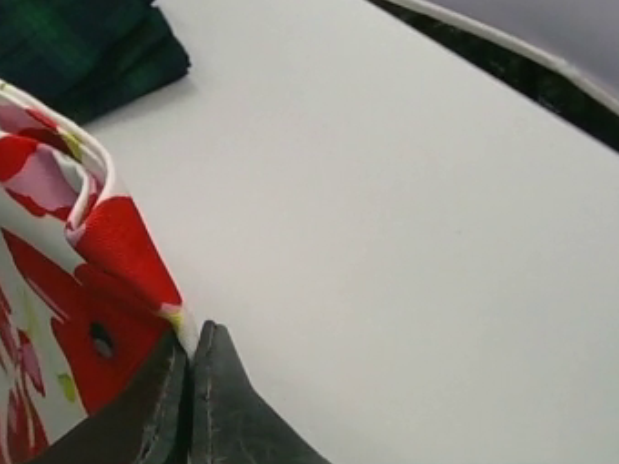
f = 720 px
The distance from the camera to the surface at (297, 39) is 80.4 cm.
The distance from the camera to the surface at (310, 190) is 69.5 cm.
The distance from the camera to the surface at (594, 73) is 81.0 cm.
The distance from the camera to the surface at (457, 246) is 67.7 cm.
The distance from the camera to the surface at (257, 44) is 79.4 cm.
The distance from the camera to the surface at (170, 199) is 67.5 cm.
The surface at (572, 348) is at a depth of 63.3 cm.
